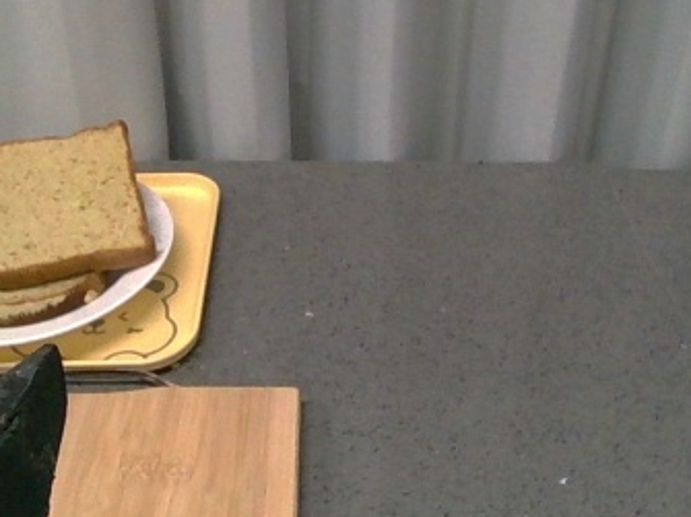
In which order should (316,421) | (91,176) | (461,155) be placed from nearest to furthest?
(316,421)
(91,176)
(461,155)

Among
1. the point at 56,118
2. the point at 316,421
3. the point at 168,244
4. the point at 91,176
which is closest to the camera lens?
the point at 316,421

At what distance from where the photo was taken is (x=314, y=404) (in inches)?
19.23

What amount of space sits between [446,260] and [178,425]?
244 millimetres

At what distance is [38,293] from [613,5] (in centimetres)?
51.9

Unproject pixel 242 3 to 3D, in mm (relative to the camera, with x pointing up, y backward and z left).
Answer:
(206, -645, 83)

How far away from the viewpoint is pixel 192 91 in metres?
0.71

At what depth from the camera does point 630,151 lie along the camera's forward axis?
30.02 inches

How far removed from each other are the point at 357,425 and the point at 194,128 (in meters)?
0.36

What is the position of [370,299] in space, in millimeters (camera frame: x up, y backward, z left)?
(-27, -569, -17)

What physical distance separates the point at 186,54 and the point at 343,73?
137 millimetres

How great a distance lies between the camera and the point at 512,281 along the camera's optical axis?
23.20 inches

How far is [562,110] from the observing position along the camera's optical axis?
714 millimetres

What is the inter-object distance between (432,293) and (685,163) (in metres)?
0.32

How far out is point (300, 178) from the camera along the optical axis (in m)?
0.71

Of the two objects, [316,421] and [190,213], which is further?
[190,213]

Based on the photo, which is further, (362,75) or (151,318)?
(362,75)

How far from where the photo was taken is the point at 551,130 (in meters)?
0.72

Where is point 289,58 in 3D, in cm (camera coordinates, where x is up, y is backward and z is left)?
(17.5, -70.5, 4.9)

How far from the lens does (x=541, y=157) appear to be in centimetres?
73.9

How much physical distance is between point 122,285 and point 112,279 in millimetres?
16

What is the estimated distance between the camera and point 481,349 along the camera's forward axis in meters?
0.53

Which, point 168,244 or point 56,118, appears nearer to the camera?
point 168,244
